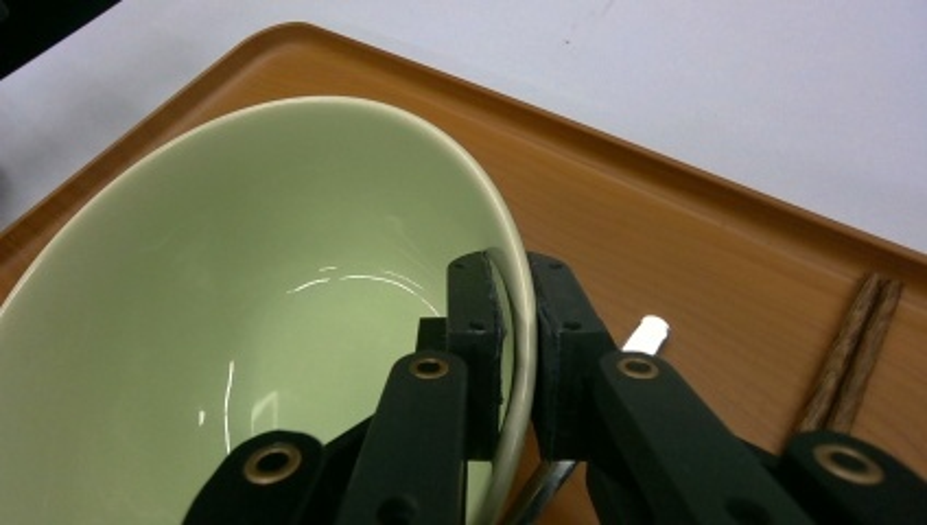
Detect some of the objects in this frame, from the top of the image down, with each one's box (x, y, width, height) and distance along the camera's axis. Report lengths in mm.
- brown wooden tray: [0, 24, 927, 451]; 153 mm
- brown chopstick: [796, 273, 105, 160]; 132 mm

